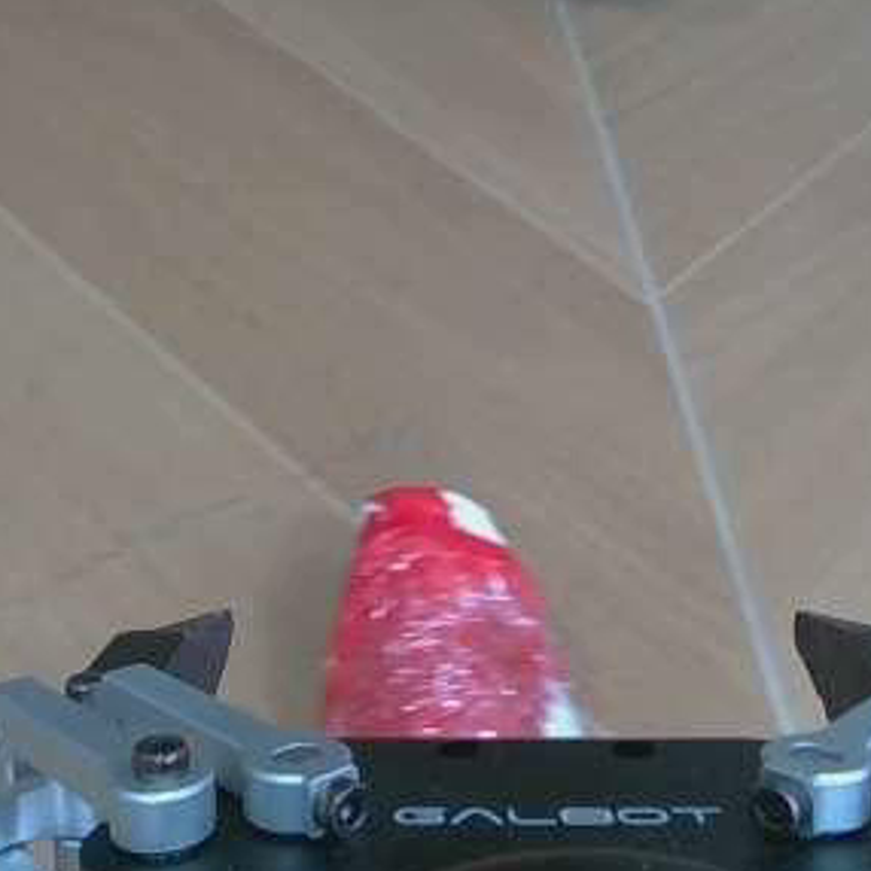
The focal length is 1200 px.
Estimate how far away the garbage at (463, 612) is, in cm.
26.3
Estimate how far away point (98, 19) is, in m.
0.446
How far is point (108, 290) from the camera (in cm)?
35.0
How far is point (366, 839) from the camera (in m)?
0.121
